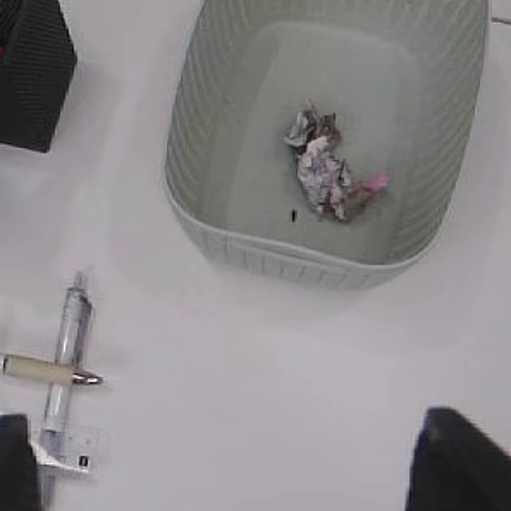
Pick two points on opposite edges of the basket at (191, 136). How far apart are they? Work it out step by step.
Actual size ≈ 16.0 cm
Edges: (186, 55), (471, 126)
Size in pixels = √((471 - 186)² + (126 - 55)²) = 294 px
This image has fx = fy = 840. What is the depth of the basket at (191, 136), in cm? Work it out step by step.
Distance from the camera = focal length × actual size / size in pixels = 840 × 16.0 / 294 = 45.7 cm
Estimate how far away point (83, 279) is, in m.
0.51
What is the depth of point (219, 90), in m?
0.53
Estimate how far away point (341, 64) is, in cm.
55.6
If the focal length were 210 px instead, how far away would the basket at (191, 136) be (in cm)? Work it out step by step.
Distance from the camera = focal length × actual size / size in pixels = 210 × 16.0 / 294 = 11.4 cm
